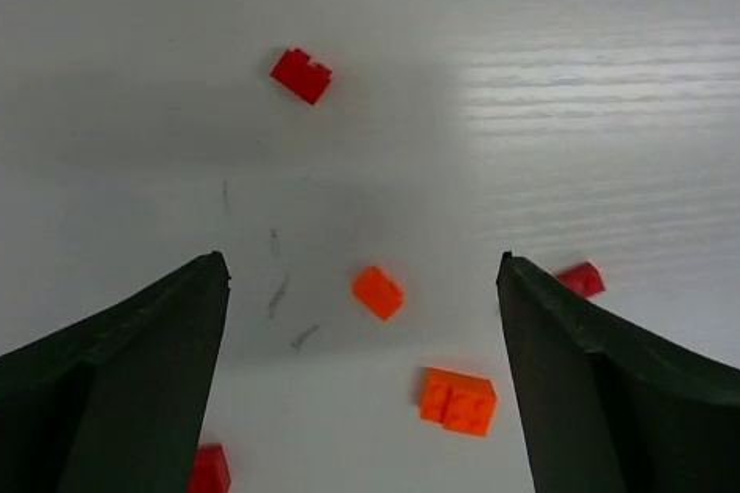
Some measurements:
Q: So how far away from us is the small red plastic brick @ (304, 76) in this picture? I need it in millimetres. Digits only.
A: 187
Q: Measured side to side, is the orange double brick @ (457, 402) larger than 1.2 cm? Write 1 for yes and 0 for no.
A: 1
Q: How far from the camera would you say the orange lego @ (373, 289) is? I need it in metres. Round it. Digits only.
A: 0.21
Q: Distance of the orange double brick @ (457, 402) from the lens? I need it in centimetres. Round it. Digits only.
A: 21
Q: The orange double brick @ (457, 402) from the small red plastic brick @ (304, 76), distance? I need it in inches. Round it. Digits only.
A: 5
